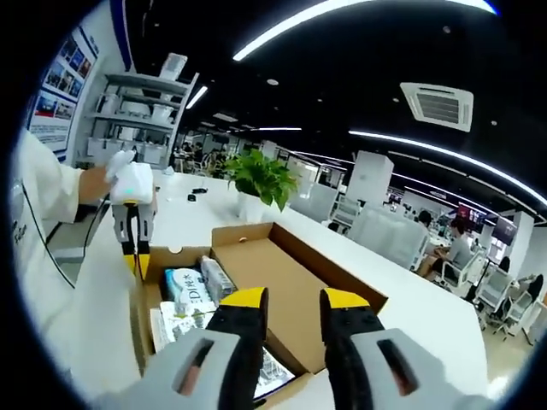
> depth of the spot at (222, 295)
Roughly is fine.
About 23 cm.
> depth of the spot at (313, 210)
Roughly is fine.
About 202 cm.
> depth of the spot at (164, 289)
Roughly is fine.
About 25 cm.
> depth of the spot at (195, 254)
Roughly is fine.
About 31 cm.
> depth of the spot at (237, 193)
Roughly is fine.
About 140 cm.
